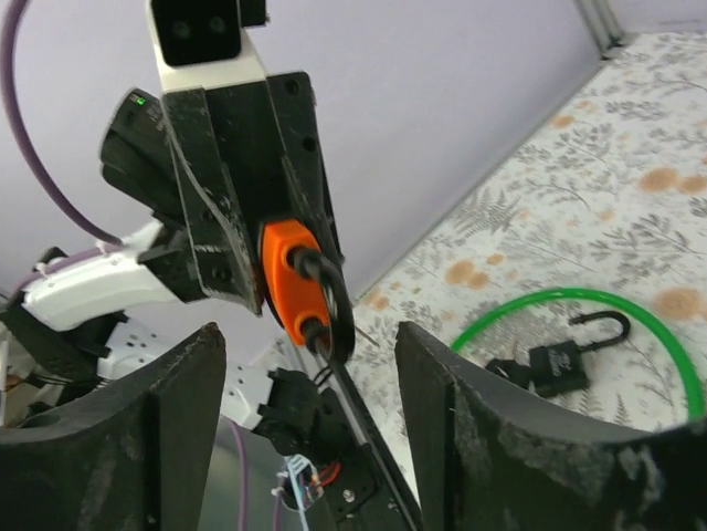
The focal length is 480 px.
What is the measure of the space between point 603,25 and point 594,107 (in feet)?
0.658

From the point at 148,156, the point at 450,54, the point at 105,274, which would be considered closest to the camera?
the point at 148,156

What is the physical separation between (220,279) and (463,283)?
518mm

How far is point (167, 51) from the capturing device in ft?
0.768

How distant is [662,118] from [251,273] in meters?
0.680

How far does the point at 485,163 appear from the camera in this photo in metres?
0.907

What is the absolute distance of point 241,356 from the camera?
0.918 metres

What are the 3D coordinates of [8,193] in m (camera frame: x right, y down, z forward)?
(-0.509, -0.107, 0.659)

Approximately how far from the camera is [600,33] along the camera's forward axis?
861mm

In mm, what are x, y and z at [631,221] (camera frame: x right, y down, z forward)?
(326, -51, 590)

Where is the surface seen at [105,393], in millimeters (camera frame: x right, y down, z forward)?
(-47, 24, 86)

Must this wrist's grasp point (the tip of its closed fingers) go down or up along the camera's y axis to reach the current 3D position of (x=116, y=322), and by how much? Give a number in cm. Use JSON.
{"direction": "down", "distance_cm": 4.5}

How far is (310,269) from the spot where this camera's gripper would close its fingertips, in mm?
19

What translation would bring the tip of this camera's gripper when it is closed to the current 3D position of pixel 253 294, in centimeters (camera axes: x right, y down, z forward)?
(-2.5, -0.9, 3.4)

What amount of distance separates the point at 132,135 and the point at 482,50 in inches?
27.06

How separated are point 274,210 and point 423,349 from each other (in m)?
0.151

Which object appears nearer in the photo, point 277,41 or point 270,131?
point 270,131

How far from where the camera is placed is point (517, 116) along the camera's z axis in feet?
2.925

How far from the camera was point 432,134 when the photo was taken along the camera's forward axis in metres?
0.850

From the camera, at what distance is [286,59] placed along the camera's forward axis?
719 mm

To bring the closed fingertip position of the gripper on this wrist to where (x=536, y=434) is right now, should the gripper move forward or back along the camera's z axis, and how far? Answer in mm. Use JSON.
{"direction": "back", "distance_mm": 85}

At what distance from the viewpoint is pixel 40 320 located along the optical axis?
0.453m

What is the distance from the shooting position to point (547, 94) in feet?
2.927

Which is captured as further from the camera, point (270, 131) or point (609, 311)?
point (609, 311)

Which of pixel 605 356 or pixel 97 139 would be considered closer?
pixel 605 356

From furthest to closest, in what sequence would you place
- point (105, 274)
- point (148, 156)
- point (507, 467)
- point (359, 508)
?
point (359, 508), point (105, 274), point (148, 156), point (507, 467)

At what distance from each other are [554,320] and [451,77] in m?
0.458
